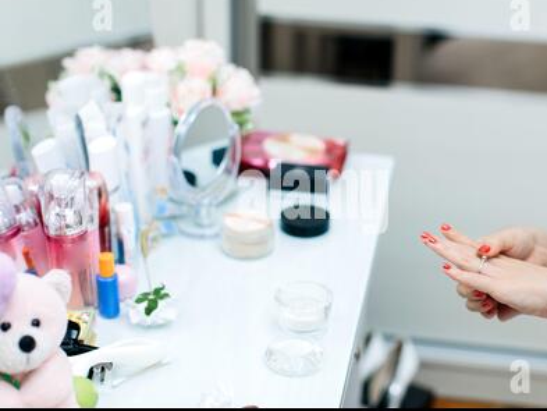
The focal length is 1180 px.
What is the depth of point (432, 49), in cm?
190.8
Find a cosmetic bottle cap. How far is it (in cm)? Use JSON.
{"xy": [64, 204], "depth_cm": 130.0}
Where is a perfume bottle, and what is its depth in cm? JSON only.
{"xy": [71, 231], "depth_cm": 130.2}
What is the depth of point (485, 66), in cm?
190.1
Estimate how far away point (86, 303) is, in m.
1.34
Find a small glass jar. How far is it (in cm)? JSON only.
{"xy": [304, 307], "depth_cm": 132.4}
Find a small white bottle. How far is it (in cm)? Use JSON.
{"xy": [137, 142], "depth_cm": 145.7}
